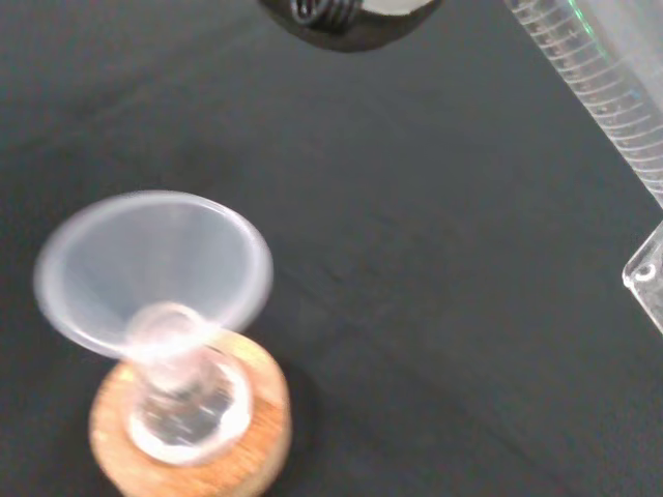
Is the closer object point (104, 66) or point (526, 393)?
point (526, 393)

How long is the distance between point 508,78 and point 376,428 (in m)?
0.280

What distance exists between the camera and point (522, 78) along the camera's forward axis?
0.454 m

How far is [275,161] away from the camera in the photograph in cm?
40.0

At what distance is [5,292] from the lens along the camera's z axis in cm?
33.6

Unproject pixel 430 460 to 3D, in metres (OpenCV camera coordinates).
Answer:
(0.043, 0.095, 0.285)

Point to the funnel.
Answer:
[155, 264]

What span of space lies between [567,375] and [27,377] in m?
0.261

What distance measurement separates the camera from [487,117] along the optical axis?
0.428 metres

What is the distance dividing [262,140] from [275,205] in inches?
2.25

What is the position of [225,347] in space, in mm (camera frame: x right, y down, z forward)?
(-48, 43, 279)

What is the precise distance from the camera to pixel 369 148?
1.338 ft

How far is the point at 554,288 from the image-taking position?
0.344m

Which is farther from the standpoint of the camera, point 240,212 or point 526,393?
point 240,212

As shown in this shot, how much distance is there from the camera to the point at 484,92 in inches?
17.47

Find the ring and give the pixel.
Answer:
(254, 441)

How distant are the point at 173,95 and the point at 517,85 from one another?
240 mm

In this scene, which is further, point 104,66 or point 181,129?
point 104,66

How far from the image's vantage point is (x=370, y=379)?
30.9cm
